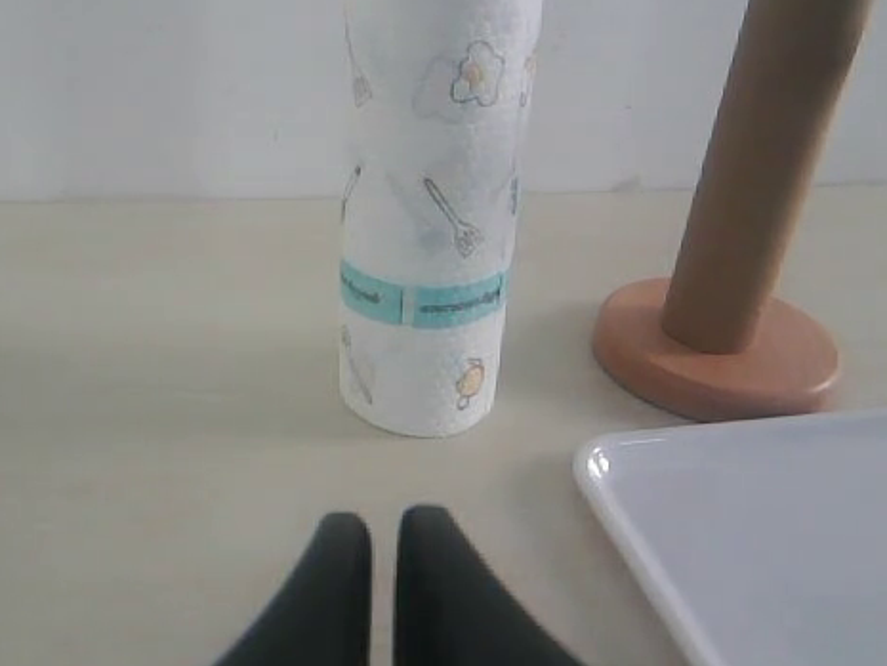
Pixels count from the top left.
- Is pulling the brown tube to the right in the photo a way to move it away from the paper towel roll?
- yes
- To drag the brown tube toward the middle of the image, which side of it do you hold, right or left?
- left
